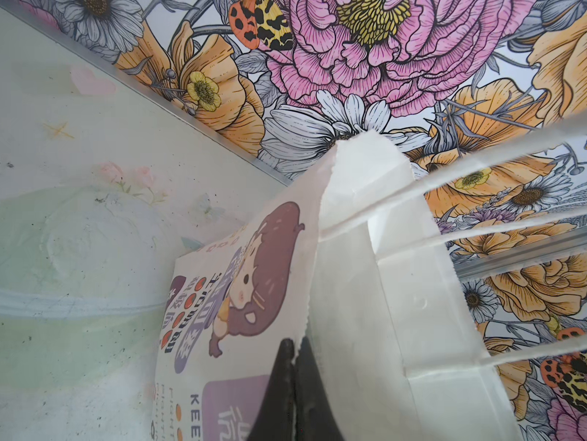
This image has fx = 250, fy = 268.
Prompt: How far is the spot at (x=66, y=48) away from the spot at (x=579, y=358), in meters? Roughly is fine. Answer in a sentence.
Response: In the real scene, the spot at (x=66, y=48) and the spot at (x=579, y=358) are separated by 1.10 m, point to point.

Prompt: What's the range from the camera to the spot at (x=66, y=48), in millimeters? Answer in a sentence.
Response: Seen from the camera, the spot at (x=66, y=48) lies at a depth of 354 mm.

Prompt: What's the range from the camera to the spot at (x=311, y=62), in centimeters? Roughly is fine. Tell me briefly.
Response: The spot at (x=311, y=62) sits 36 cm from the camera.

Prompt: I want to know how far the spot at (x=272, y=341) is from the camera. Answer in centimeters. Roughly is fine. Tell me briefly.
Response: The depth of the spot at (x=272, y=341) is 10 cm.

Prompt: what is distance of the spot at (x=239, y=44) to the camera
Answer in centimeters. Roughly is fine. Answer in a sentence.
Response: Looking through the camera, the spot at (x=239, y=44) is about 35 cm away.

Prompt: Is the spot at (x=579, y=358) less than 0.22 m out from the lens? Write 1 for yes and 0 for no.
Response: 0

